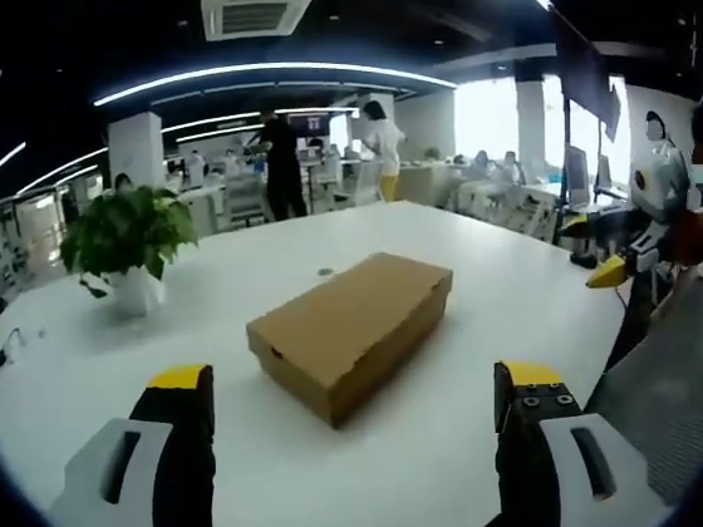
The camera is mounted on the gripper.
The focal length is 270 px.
Check: the spot at pixel 219,79 nearer than 900 centimetres to camera?

yes

How far does the camera sit from the spot at pixel 412,324 (centimeters)? Use a full sentence.

The spot at pixel 412,324 appears at a camera distance of 34.8 centimetres.

What is the distance between the spot at pixel 412,324 and the spot at pixel 467,397, measured point to point (centimeters)? Use a full sentence.

The 3D distance between the spot at pixel 412,324 and the spot at pixel 467,397 comes to 12.9 centimetres.

How far apart, point to point, are the spot at pixel 219,79 and the spot at pixel 450,182 (centimeters)? Use a full sentence.

The segment joining the spot at pixel 219,79 and the spot at pixel 450,182 has a length of 459.0 centimetres.

Estimate how far from the lens the spot at pixel 450,182 is. Report lengths in centimeters. Use a full sentence.

In camera coordinates, the spot at pixel 450,182 has a depth of 418.6 centimetres.

